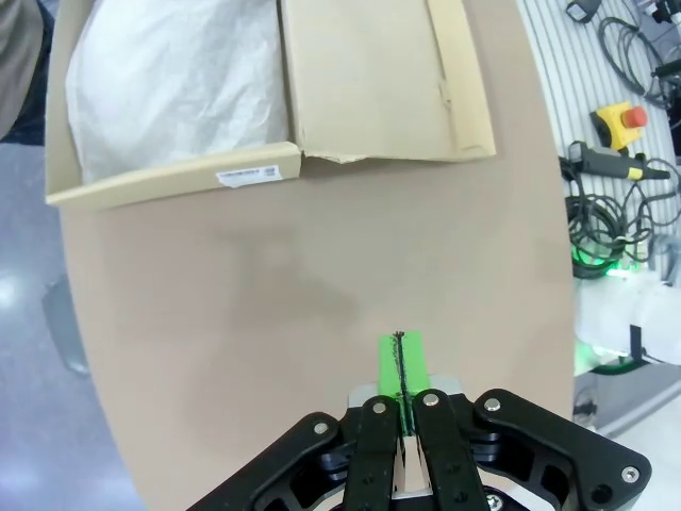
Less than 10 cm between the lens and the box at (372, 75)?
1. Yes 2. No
2
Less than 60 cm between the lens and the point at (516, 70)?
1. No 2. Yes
2
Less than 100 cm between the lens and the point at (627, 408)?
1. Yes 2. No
1
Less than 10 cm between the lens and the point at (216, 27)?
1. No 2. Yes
1
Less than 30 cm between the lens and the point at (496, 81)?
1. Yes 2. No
2
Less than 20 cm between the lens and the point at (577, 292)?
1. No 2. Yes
1
